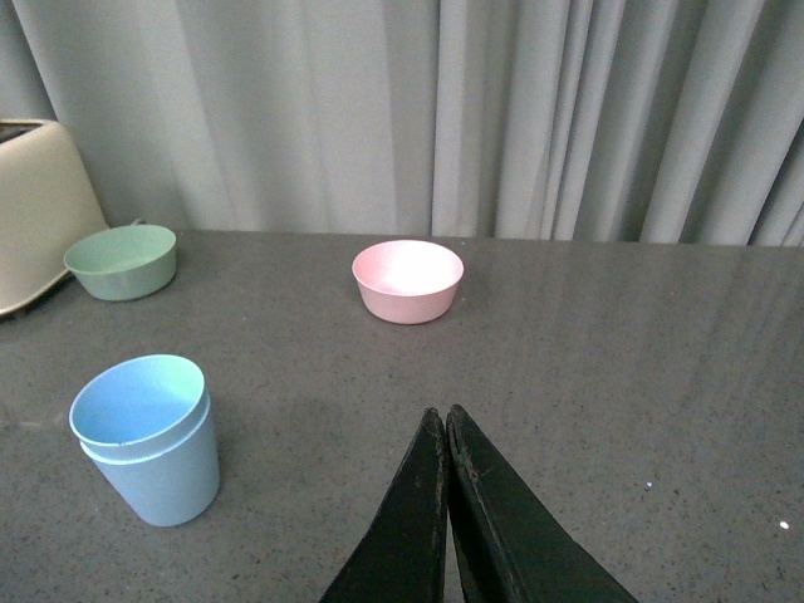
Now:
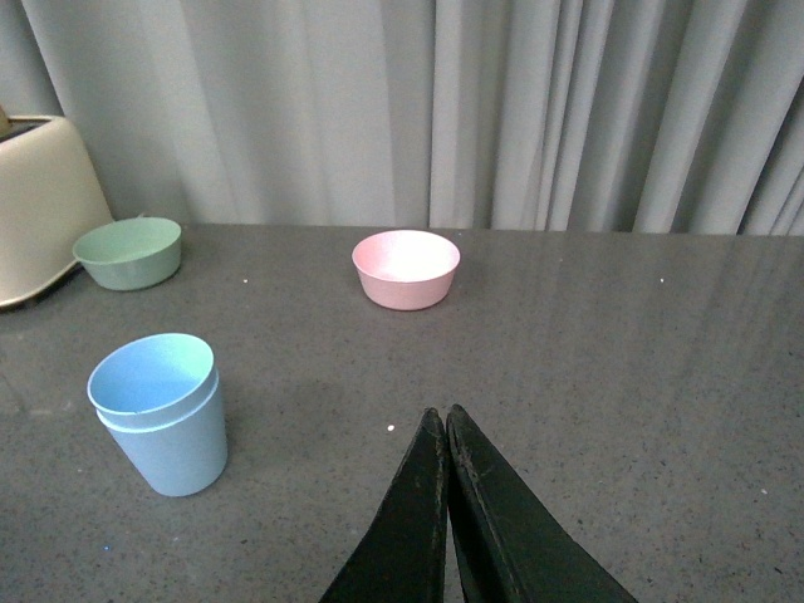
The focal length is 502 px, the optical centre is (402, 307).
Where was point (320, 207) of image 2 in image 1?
[320, 214]
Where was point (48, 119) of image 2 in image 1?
[39, 124]
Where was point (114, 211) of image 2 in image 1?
[109, 217]
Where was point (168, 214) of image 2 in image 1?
[164, 220]
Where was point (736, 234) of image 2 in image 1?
[747, 245]
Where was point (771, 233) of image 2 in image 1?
[783, 244]
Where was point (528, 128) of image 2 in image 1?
[534, 135]
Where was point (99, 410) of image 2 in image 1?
[83, 441]
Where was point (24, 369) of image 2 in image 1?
[10, 385]
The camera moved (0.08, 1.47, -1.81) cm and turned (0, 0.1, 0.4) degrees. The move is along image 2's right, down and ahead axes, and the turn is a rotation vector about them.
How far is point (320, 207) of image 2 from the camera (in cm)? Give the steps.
Match in image 1: (320, 214)
Lens distortion: small
Corrected for the turn = (320, 214) rotated by (0, -0.1, -0.4) degrees = (318, 215)
Parallax in y = 215 - 207 = 8 px, too small to triangulate
Depth by eye ≈ 75.2 cm
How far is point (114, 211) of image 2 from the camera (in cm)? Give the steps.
Match in image 1: (109, 217)
Lens distortion: small
Corrected for the turn = (109, 217) rotated by (0, -0.1, -0.4) degrees = (107, 219)
Parallax in y = 219 - 211 = 8 px, too small to triangulate
Depth by eye ≈ 76.6 cm
